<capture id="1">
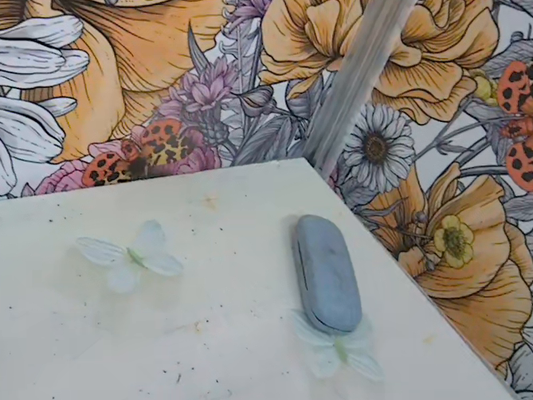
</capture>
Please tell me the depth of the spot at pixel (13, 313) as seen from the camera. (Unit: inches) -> 18.6
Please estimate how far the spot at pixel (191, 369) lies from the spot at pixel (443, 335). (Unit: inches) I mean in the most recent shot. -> 12.6
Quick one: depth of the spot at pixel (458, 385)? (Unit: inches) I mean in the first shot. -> 23.8
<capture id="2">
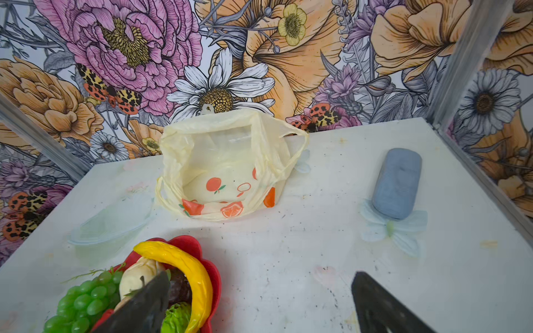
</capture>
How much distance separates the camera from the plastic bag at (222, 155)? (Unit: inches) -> 22.5
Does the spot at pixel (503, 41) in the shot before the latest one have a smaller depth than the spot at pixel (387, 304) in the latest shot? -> no
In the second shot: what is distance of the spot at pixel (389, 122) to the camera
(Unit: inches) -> 19.2
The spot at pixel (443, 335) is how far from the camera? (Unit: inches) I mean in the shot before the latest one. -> 25.7
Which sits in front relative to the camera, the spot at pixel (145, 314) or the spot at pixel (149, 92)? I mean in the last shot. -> spot at pixel (145, 314)
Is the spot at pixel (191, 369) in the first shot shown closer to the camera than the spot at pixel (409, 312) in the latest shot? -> no
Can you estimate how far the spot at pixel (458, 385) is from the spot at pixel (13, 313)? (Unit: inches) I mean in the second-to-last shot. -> 18.6
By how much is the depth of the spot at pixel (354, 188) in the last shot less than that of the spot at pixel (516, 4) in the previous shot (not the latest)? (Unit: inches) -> 9.7
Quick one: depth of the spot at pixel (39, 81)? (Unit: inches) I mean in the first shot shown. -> 20.6
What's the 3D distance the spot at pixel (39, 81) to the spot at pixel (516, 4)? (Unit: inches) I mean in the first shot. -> 20.5
